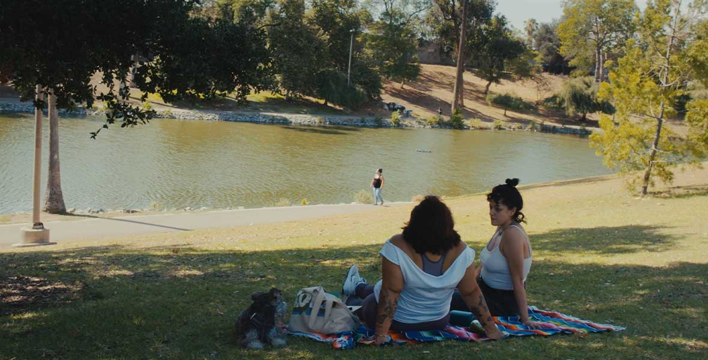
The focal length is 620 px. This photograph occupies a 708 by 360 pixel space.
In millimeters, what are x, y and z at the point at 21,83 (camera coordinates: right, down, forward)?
(-4444, -1286, 8227)

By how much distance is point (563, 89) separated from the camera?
76812 millimetres

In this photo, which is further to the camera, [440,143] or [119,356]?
[440,143]

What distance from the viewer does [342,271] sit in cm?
951

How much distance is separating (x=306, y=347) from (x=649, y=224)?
37.3 ft

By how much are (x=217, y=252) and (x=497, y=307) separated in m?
6.96

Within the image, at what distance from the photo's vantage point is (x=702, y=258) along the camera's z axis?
1004 centimetres

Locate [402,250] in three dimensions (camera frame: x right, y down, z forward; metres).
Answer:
(0.41, 0.60, 5.20)

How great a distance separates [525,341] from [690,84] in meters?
18.5

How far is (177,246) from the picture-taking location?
12922 millimetres

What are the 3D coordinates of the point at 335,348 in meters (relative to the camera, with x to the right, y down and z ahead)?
(-0.17, 1.51, 5.50)

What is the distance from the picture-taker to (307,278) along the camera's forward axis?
9.00 m

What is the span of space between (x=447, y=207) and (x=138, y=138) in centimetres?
3858

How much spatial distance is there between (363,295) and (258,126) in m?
50.1

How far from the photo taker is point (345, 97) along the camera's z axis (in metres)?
69.2

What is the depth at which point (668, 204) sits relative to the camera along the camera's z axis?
1748cm

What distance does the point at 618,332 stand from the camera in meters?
6.13

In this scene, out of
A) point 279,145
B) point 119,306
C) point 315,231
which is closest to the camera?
point 119,306

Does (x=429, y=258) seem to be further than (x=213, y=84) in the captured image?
No

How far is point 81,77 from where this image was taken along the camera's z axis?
7.28m

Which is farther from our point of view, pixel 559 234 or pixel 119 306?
pixel 559 234

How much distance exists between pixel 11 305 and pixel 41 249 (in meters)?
7.11

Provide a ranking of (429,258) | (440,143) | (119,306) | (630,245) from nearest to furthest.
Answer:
1. (429,258)
2. (119,306)
3. (630,245)
4. (440,143)
